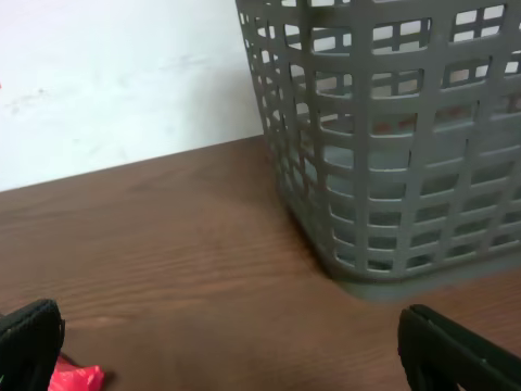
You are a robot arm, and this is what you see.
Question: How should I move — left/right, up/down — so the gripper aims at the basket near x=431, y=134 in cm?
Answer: right 11.0 and up 1.9

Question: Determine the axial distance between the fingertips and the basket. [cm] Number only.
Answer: 11.4

